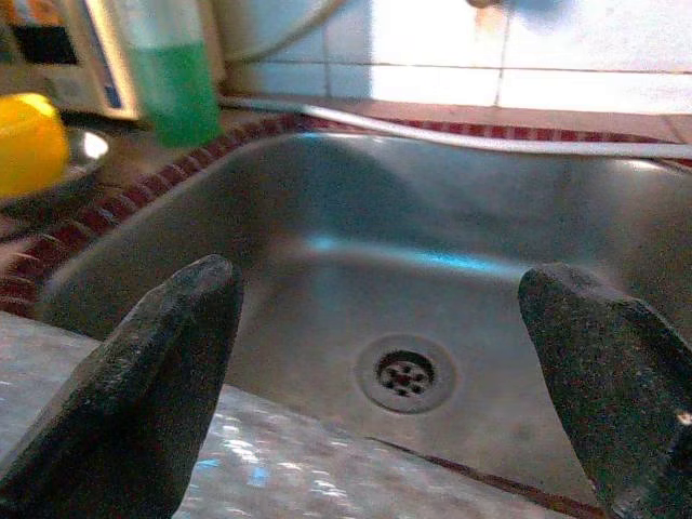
**Give me the depth of the sink drain at (406, 373). Report lengths in centimetres.**
37.1 cm

**dist the sink drain at (406, 373) to the surface at (603, 138) in centimetres?**
25.7 cm

**Please tell me the depth of the surface at (443, 450) as seen from the camera. Report lengths in centimetres.**
30.9 cm

**camera to the surface at (412, 39) distance pls
Report lengths in centimetres.**
44.1 cm

